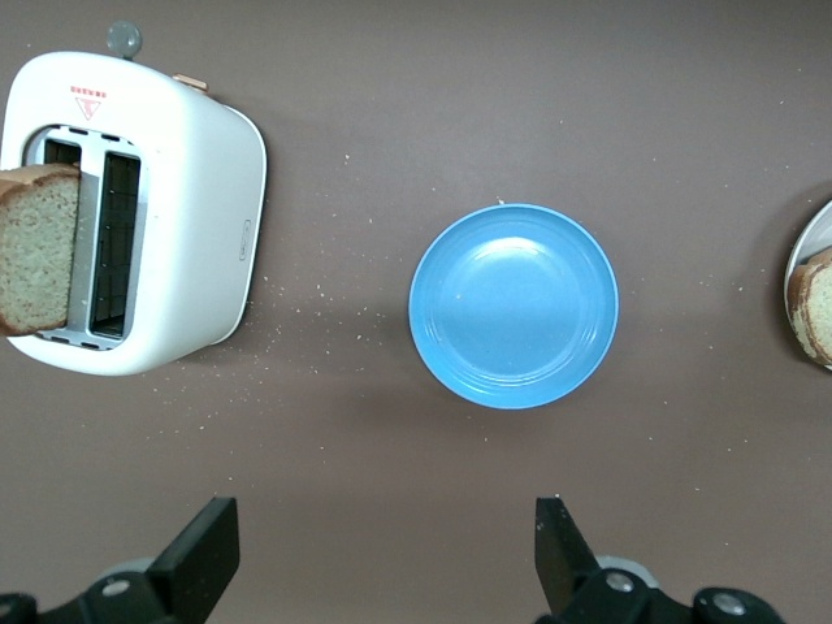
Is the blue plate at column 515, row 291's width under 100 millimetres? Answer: No
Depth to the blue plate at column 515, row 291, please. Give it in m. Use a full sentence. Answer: The estimated depth of the blue plate at column 515, row 291 from the camera is 0.496 metres.
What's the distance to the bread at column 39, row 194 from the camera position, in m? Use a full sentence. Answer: The bread at column 39, row 194 appears at a camera distance of 0.308 metres.
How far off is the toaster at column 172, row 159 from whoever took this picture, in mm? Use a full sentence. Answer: The estimated depth of the toaster at column 172, row 159 from the camera is 335 millimetres.
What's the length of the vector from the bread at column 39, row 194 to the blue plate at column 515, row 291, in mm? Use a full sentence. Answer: The blue plate at column 515, row 291 lies at a distance from the bread at column 39, row 194 of about 381 millimetres.
